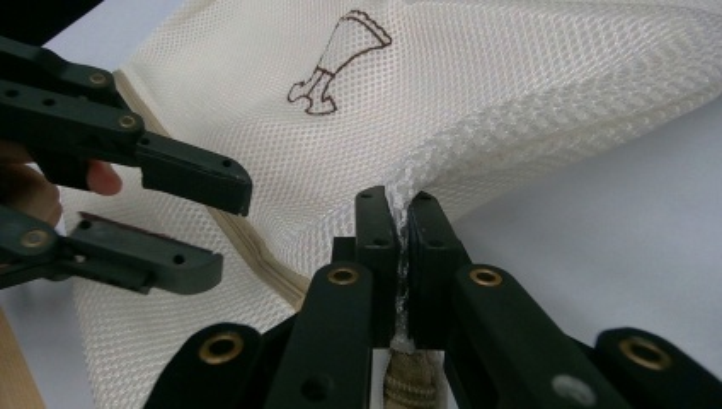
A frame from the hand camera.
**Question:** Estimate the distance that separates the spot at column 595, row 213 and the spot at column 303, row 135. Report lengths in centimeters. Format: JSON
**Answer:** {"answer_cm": 15.4}

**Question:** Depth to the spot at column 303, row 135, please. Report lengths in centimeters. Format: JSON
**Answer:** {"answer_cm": 21.9}

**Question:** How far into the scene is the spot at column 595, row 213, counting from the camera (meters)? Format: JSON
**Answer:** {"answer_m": 0.159}

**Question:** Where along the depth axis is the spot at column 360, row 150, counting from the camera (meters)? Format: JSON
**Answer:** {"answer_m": 0.209}

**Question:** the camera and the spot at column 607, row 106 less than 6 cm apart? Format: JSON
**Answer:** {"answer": false}

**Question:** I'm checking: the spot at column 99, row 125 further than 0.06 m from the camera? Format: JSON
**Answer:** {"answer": true}

